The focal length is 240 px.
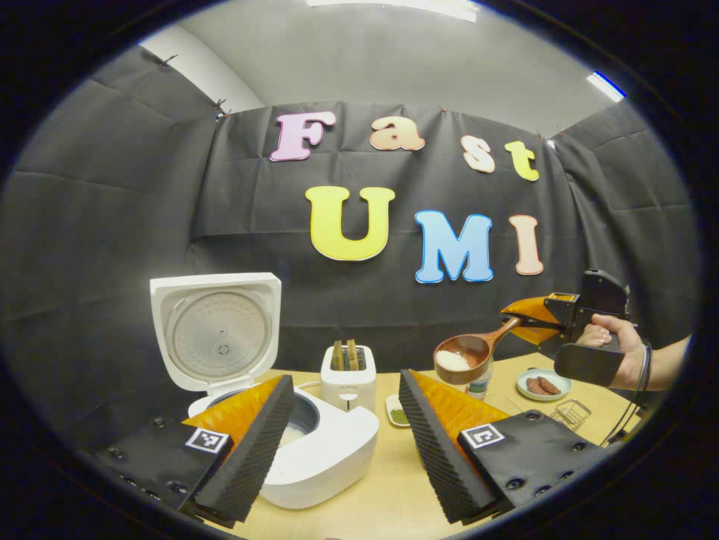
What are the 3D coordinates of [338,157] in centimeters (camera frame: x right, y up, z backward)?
(-8.1, 55.1, -92.9)

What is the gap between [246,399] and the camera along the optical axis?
0.099 meters

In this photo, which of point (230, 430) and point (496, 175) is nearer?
point (230, 430)

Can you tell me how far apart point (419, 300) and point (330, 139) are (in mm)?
884

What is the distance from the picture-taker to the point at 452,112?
964 mm

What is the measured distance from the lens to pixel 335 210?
916 millimetres

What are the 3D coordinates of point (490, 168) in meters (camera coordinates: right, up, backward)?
(0.649, 0.558, -0.938)

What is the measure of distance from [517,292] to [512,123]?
1140mm

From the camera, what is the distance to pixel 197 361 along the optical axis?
34.2 centimetres

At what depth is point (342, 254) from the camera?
2.999 ft

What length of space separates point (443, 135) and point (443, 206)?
45.3cm

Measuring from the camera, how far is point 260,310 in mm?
444

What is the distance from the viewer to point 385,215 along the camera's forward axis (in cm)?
93.2

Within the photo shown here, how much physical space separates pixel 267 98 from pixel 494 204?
2.450 meters

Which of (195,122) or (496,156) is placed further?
(496,156)

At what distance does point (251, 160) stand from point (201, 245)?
48.5 cm

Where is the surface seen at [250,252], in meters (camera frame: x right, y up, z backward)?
(-0.433, 0.081, -0.879)

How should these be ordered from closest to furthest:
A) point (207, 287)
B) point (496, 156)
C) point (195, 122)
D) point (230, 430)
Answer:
point (230, 430) → point (207, 287) → point (195, 122) → point (496, 156)

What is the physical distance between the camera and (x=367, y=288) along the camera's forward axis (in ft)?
3.017

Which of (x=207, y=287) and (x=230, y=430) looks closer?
(x=230, y=430)

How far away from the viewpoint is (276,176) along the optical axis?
2.962 feet

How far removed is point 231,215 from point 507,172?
130.5 cm

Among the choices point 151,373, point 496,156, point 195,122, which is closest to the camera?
point 151,373
